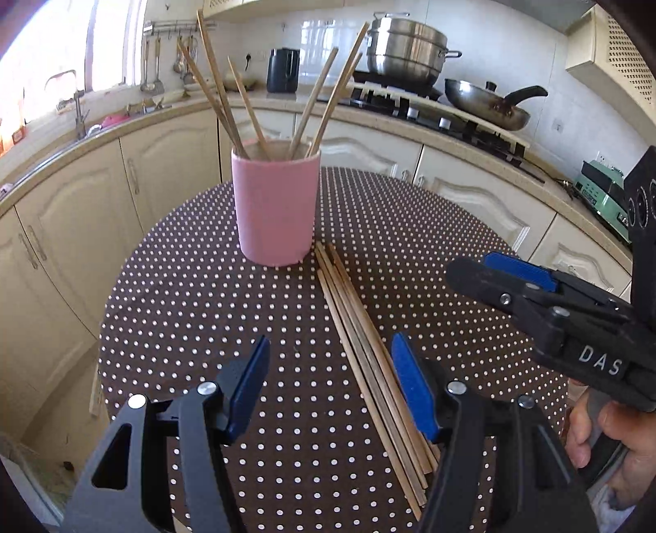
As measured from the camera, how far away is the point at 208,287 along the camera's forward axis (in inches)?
8.68

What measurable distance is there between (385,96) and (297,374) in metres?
0.89

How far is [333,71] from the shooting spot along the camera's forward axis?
3.275 feet

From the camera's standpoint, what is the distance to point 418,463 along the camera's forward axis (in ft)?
0.42

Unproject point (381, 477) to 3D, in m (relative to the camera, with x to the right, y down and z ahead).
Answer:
(0.034, 0.134, 0.124)

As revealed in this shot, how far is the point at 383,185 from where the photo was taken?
432mm

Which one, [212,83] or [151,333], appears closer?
[151,333]

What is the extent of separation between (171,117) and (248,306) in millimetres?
858

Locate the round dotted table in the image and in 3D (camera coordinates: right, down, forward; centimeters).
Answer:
(410, 254), at (9.7, -2.4, 29.4)

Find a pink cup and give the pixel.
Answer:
(276,209)

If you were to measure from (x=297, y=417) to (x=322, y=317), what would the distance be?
0.289ft

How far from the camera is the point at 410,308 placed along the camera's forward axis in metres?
0.23

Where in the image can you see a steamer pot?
(404, 47)

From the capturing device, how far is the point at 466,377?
0.18 m

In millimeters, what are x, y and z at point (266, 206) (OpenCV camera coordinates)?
(-54, -58, 206)

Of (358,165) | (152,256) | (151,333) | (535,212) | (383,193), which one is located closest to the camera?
(151,333)

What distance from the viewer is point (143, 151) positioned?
60.1 centimetres

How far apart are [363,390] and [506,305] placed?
0.382 feet

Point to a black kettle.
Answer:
[283, 70]

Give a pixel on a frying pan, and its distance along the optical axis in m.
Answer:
(488, 103), 0.487 m

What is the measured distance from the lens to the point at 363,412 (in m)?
0.16

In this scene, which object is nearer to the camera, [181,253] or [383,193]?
[181,253]

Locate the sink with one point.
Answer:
(78,123)
